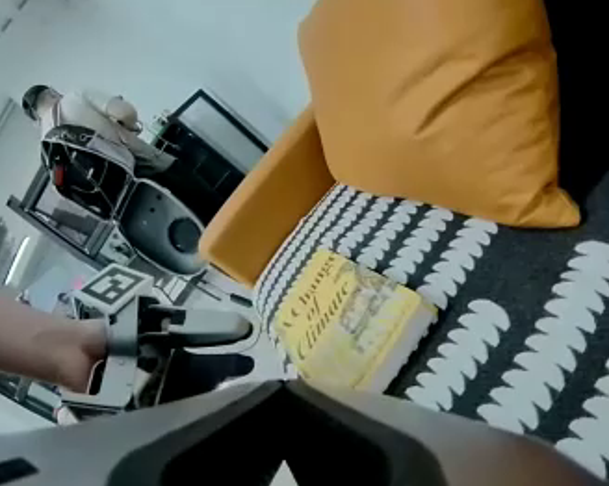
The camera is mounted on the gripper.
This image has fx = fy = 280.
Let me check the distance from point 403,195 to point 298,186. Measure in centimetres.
about 35.2 cm
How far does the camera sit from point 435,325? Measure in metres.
about 0.265 m
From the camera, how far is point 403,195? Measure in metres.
about 0.373 m
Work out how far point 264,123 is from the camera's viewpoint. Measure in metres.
about 1.798 m
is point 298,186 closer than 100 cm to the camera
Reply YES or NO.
YES
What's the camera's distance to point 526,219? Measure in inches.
about 9.0 in
